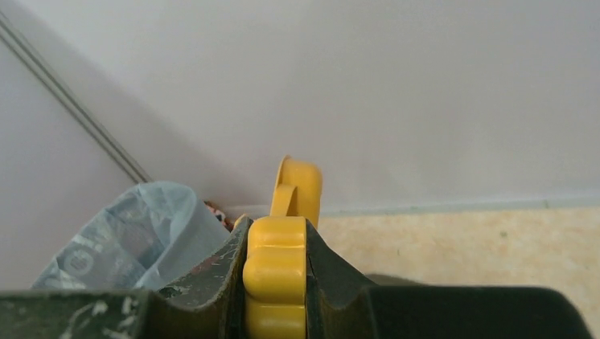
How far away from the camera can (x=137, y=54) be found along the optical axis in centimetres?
68.8

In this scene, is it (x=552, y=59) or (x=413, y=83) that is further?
(x=413, y=83)

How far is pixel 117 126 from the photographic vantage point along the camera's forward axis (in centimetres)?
86.8

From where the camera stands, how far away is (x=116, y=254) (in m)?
0.545

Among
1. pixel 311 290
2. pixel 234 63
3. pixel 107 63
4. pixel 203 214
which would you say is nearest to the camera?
pixel 311 290

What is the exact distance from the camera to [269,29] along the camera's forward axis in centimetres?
56.2

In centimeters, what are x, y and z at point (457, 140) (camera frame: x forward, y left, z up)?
(58.4, -26.0, 4.7)

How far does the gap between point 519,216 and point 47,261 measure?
96.3cm

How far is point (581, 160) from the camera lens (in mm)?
533

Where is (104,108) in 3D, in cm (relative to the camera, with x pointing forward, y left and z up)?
(83.7, 48.1, 14.9)

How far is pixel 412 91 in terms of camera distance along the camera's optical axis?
55.3 cm

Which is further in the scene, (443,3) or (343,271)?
(443,3)

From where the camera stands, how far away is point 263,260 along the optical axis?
0.325 ft

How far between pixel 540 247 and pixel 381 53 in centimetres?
37.5

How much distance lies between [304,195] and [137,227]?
451mm

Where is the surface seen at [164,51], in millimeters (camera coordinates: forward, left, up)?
(662, 261, 228)

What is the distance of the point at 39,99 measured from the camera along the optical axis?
30.79 inches

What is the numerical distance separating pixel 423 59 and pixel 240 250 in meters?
0.487

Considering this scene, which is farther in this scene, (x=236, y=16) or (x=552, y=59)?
(x=236, y=16)

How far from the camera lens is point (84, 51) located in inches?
28.59

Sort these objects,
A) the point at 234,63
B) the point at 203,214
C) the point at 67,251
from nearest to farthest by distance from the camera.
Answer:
the point at 203,214, the point at 67,251, the point at 234,63

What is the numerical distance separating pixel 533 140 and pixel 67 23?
877 millimetres

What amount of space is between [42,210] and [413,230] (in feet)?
2.648
